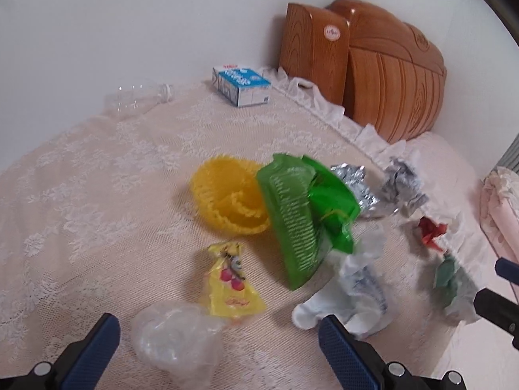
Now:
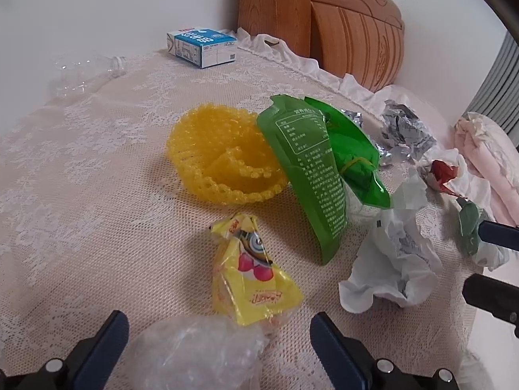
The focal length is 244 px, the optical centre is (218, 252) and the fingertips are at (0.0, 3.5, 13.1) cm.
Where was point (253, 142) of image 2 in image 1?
[253, 189]
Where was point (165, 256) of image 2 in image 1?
[176, 261]
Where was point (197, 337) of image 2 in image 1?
[181, 314]
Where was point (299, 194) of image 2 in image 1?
[278, 234]
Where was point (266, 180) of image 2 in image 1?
[256, 220]
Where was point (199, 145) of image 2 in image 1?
[215, 184]
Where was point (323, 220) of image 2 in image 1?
[293, 256]
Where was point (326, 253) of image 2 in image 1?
[294, 281]
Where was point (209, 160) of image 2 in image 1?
[220, 197]
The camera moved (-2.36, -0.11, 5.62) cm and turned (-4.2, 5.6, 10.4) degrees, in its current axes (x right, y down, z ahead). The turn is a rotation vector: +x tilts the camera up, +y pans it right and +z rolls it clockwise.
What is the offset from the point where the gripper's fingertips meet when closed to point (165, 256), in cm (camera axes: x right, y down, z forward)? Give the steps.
In image 1: (176, 261)
Lens distortion: small
Corrected for the turn = (176, 261) rotated by (4.2, -5.6, -10.4) degrees = (152, 253)
Parallax in x = 152 - 165 = -13 px
Pixels from centre = 152 - 218 = -66 px
Depth = (focal length · move right - pixels from centre · move ahead) / parallax = (244 · (-2.36) - (-66) · 5.62) / (-13) = (-575.84 - (-370.92)) / (-13) = -204.92 / (-13) = 15.8 cm
Right of the camera = (x - centre x) · depth / focal length = (165 - 218) · 15.8 / 244 = -3.4 cm
Down from the camera = (y - centre y) · depth / focal length = (256 - 252) · 15.8 / 244 = 0.3 cm
Offset = (right, down, depth) - fingertips = (-3.4, 0.3, 15.8) - (0.0, 3.5, 13.1) = (-3.4, -3.2, 2.7) cm
If I closed now, would that point be between the fingertips? no
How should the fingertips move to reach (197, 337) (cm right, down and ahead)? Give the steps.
In image 1: (181, 314)
Lens distortion: small
Corrected for the turn = (181, 314) rotated by (4.2, -5.6, -10.4) degrees = (167, 304)
Parallax in y = 304 - 337 = -33 px
Pixels from centre = 304 - 252 = 52 px
Depth = (focal length · move down - pixels from centre · move ahead) / parallax = (244 · (-0.11) - 52 · 5.62) / (-33) = (-26.84 - 292.24) / (-33) = -319.08 / (-33) = 9.7 cm
Right of the camera = (x - centre x) · depth / focal length = (197 - 218) · 9.7 / 244 = -0.8 cm
Down from the camera = (y - centre y) · depth / focal length = (337 - 252) · 9.7 / 244 = 3.4 cm
Offset = (right, down, depth) - fingertips = (-0.8, 3.4, 9.7) - (0.0, 3.5, 13.1) = (-0.8, -0.1, -3.4) cm
If I closed now, would that point be between the fingertips? maybe
